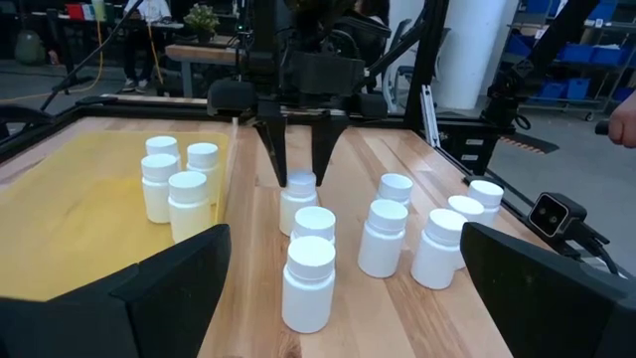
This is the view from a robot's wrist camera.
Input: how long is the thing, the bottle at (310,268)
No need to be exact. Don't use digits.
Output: Seventy-eight millimetres.
